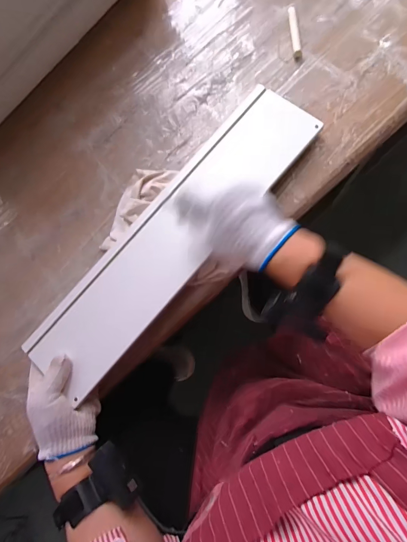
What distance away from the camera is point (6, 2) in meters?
0.466

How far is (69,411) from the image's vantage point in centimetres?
41.8

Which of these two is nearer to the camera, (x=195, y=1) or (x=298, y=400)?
(x=298, y=400)

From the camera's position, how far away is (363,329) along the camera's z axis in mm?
320

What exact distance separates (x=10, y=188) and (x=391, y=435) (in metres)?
0.618

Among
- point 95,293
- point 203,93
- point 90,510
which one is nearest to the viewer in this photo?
point 90,510

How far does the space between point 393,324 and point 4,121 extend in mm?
663

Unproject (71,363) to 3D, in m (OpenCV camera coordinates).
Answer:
(-0.178, 0.125, 0.437)

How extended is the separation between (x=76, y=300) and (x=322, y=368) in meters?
0.381

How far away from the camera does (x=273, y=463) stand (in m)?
0.280

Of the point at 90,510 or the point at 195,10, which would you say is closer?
the point at 90,510

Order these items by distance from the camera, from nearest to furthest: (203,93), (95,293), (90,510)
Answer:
(90,510), (95,293), (203,93)

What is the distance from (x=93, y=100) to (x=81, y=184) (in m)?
0.145

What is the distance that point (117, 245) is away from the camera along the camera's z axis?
1.552 feet

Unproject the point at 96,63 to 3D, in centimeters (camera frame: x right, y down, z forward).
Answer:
(-18.4, -35.8, 55.8)

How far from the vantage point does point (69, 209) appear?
53.0 cm

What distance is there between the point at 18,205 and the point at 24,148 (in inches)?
3.85

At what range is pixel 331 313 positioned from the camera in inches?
12.96

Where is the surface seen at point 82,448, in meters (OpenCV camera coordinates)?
(-0.155, 0.228, 0.416)

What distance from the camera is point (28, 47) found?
0.527 meters

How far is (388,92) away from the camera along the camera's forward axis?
1.551ft

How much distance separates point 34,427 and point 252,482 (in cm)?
27.9

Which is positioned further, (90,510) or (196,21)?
(196,21)
